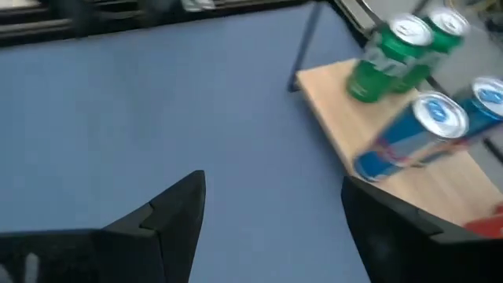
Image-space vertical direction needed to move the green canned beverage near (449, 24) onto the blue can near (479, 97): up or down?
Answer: down
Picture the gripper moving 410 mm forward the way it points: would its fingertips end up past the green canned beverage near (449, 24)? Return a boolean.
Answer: true
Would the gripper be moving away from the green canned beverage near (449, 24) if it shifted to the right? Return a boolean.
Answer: false
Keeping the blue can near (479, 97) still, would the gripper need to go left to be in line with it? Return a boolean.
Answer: false
